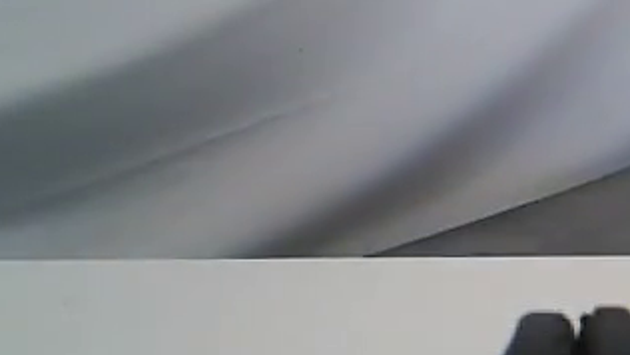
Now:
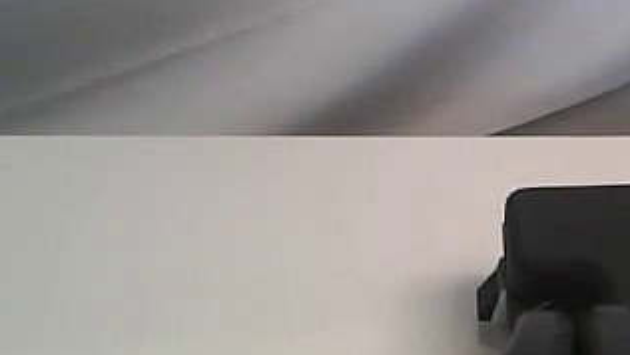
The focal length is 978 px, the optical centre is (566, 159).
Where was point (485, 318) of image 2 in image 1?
out of view
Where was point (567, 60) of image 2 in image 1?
[585, 141]
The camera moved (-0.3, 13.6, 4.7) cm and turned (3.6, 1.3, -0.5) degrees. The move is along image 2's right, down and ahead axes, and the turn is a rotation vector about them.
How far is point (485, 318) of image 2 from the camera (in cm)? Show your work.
In image 1: out of view, so can't triangulate
Depth: about 49.1 cm
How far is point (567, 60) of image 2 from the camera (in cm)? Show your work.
In image 1: (585, 141)
Lens distortion: small
Corrected for the turn = (585, 141) rotated by (-3.6, -1.3, 0.5) degrees = (563, 203)
Shift in y = 203 - 60 = 143 px
Pixels from centre = 203 - 159 = 44 px
Depth = (focal length * move down - pixels from centre * move ahead) / shift = (978 * 13.6 - 44 * 4.7) / 143 = (13300.8 - 206.8) / 143 = 13094 / 143 = 91.6 cm
